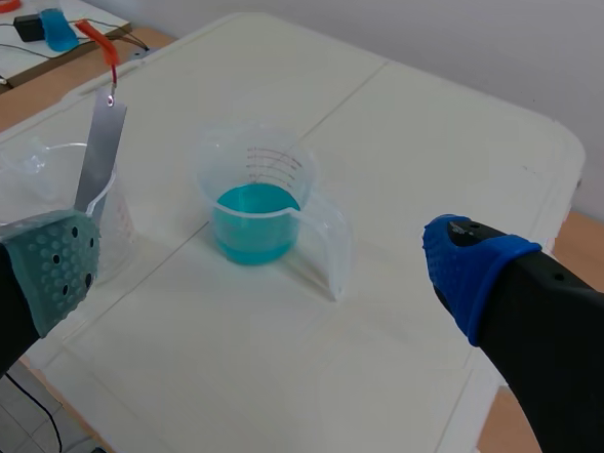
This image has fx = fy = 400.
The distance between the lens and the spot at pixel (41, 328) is 0.092 metres.
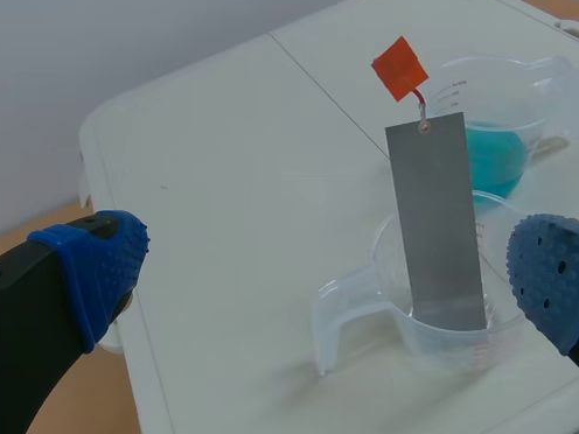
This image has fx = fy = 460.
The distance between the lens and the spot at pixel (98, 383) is 0.568 metres.
